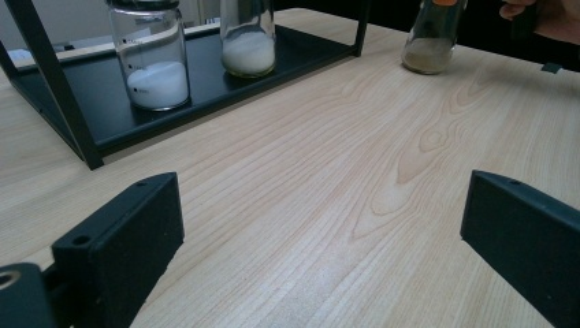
Estimate how far from the lens the point at (517, 172) is. [inches] A rough figure will do.
10 inches
Hey, which is nearer the camera, the point at (378, 201) or the point at (209, 145)?
the point at (378, 201)
is the camera less than 2 inches away from the point at (513, 224)
(Y/N)
N
How far does the camera sit from the point at (449, 161) in inches? A rough figure will do.
10 inches
